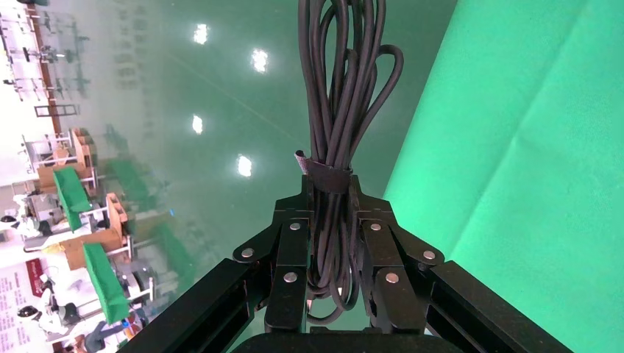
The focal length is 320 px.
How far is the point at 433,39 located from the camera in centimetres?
36.8

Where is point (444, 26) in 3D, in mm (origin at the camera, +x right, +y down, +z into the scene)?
(147, -172, 357)

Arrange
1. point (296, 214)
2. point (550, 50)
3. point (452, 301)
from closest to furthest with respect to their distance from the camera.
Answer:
point (452, 301), point (296, 214), point (550, 50)

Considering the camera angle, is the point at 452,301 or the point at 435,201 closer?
the point at 452,301

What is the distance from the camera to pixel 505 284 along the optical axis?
37.5 cm

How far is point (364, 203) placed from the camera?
13.9 cm

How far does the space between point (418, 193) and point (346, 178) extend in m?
0.305

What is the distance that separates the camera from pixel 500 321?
0.082 meters

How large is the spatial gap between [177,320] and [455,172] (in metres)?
0.371

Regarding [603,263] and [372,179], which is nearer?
[603,263]

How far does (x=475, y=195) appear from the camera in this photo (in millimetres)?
376

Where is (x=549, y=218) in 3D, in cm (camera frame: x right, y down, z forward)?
(24.5, 3.9, 32.9)

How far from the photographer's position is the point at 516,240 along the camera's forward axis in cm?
35.5

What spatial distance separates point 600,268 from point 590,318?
2.31 inches

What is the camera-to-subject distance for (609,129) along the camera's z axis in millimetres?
282

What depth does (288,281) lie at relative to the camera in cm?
9.4

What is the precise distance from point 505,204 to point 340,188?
29.0cm

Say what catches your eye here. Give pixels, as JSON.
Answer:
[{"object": "data cable", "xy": [344, 89]}]
